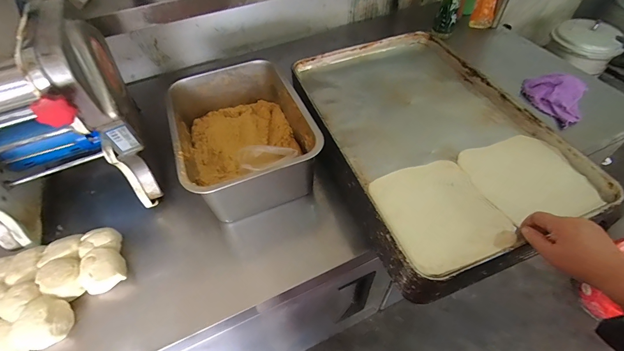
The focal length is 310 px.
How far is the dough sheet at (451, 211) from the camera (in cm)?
52.9
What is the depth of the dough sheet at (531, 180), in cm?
57.3
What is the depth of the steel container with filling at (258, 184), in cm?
68.0
